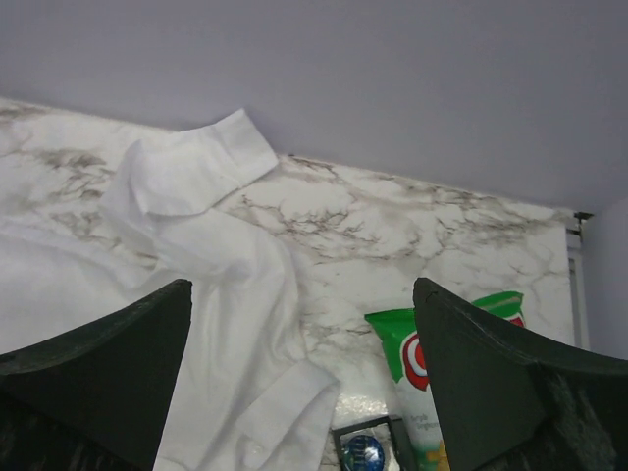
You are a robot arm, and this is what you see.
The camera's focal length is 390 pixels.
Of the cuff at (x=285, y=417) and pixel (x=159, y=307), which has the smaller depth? Pixel (x=159, y=307)
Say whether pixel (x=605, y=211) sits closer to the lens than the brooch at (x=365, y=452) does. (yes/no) No
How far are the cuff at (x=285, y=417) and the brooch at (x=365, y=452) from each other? Around 9.6 centimeters
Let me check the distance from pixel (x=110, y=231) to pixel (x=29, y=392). Around 49.6 centimeters
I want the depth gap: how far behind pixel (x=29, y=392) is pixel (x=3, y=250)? Around 41.6 centimeters
